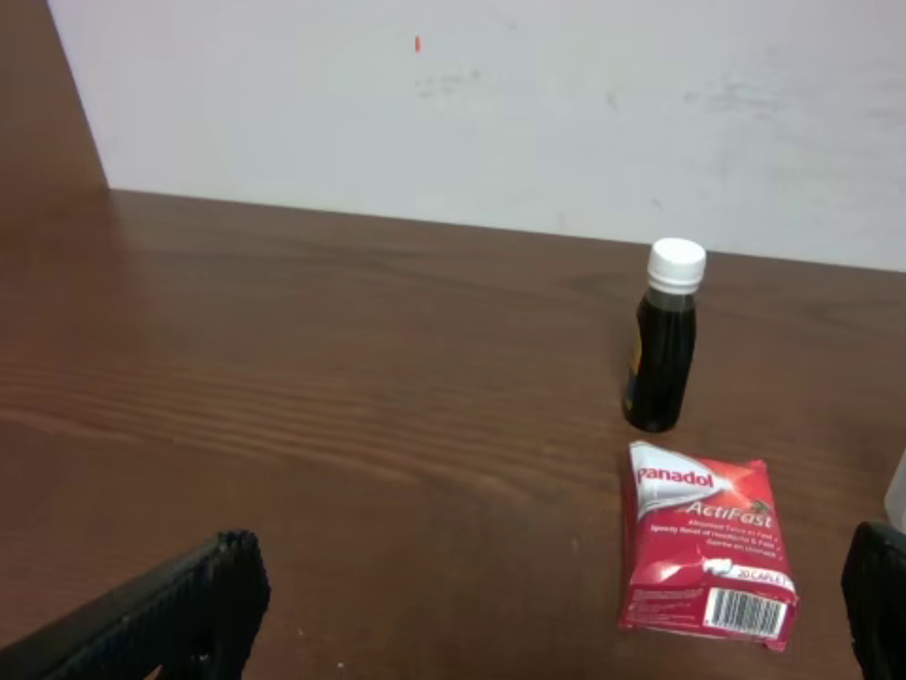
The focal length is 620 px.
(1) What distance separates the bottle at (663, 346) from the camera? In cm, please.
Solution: 33.9 cm
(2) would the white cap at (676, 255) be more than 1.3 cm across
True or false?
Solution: true
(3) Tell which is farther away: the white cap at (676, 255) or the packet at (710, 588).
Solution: the white cap
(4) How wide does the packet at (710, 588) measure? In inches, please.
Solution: 2.7 in
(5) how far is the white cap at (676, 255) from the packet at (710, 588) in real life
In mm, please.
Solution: 161 mm
